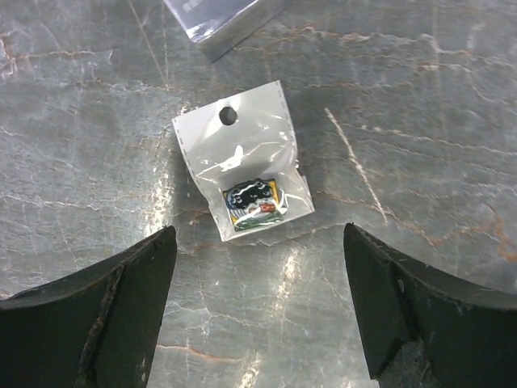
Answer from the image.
Operator: How far is it from the small plastic bag @ x=246, y=162 over to the silver packet @ x=222, y=20 (centimetres)? Digits only.
Robot: 5.8
Operator: Tell me if the small plastic bag is wider than 2.9 centimetres. Write 1 for yes and 0 for no.
Robot: 1
Operator: Ranking the small plastic bag and the silver packet by distance from the camera, which comes out farther?
Robot: small plastic bag
